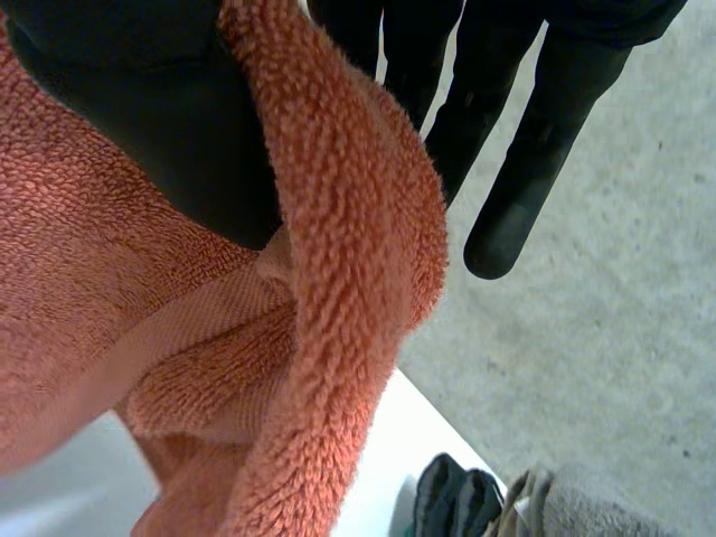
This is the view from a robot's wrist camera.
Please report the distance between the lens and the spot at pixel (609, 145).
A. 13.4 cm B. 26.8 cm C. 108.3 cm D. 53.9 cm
D
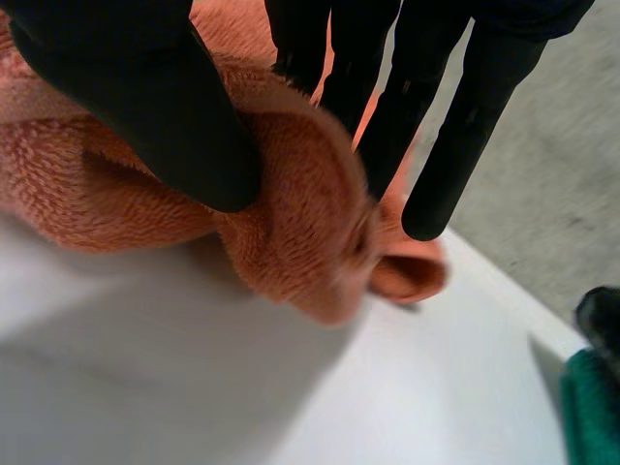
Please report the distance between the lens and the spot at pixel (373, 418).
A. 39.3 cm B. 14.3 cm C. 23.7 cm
B
